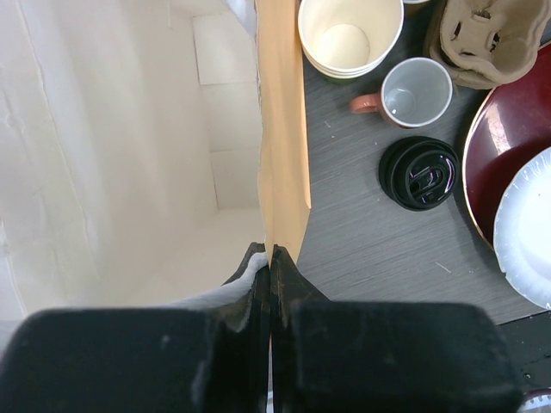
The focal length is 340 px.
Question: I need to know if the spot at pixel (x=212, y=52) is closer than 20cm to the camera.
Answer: no

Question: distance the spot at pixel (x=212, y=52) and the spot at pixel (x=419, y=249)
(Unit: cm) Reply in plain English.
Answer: Best guess: 36.2cm.

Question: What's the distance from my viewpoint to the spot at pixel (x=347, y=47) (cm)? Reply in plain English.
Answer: Roughly 39.7cm from the viewpoint.

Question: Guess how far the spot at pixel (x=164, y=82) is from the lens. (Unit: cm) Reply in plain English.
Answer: Estimated at 33.4cm.

